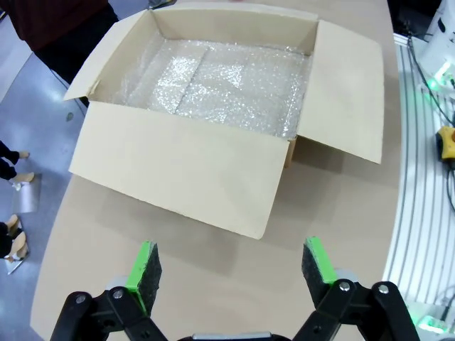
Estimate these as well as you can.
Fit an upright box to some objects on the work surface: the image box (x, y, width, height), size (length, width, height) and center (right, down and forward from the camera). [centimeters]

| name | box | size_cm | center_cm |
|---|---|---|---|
| open cardboard box | [65, 3, 319, 236] | [54.8, 39.7, 10.8] | [-3.3, -12.5, 41.4] |

